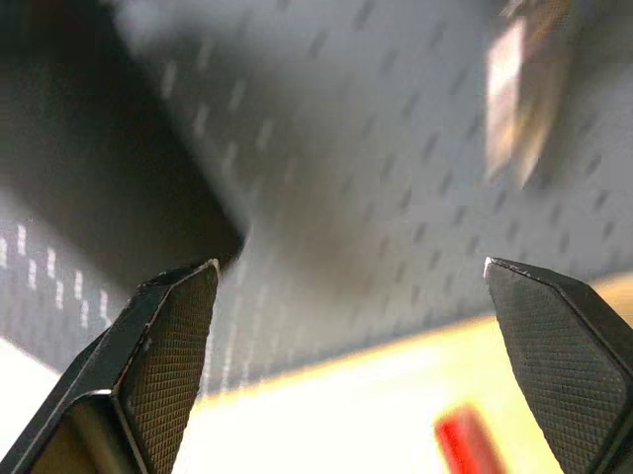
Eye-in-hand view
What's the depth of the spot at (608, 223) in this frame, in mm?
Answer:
235 millimetres
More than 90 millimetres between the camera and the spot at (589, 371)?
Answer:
no
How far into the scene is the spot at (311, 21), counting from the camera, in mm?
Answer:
180 millimetres
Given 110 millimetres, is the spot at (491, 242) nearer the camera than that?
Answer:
no
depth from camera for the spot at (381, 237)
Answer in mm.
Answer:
259 millimetres
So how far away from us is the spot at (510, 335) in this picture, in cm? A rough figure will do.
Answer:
9 centimetres
